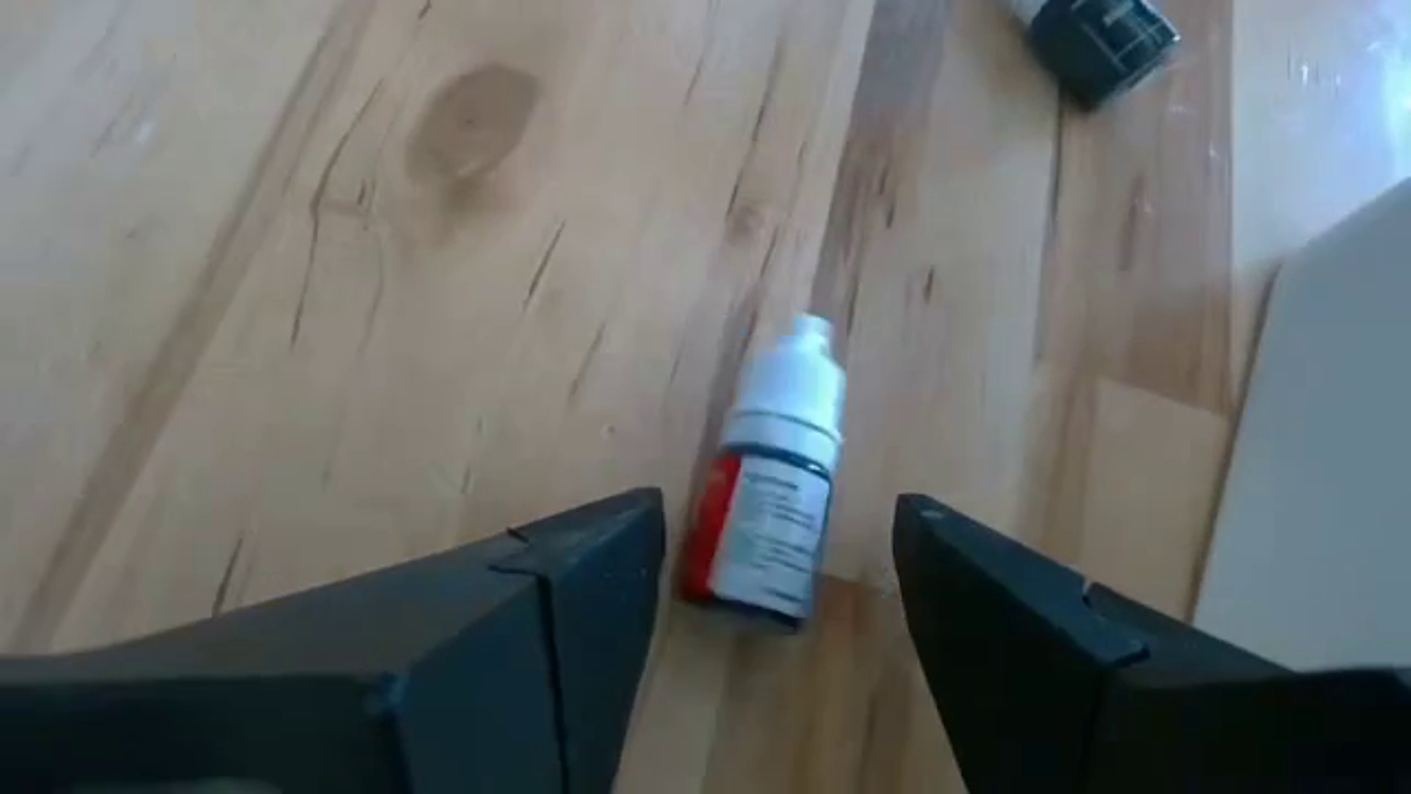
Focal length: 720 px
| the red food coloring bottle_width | 1.6 cm. |
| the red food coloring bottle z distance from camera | 9.6 cm. |
